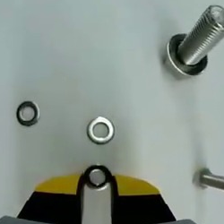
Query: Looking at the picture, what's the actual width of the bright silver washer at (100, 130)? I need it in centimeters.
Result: That'd be about 2.0 centimeters.
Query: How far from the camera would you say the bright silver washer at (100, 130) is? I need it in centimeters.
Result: Its depth is about 13.3 centimeters.
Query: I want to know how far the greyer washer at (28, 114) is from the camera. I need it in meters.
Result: Somewhere near 0.138 meters.
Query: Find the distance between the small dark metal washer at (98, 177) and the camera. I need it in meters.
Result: I'd estimate 0.124 meters.
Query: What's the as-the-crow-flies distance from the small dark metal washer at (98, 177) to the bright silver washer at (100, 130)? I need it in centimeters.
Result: Best guess: 3.3 centimeters.
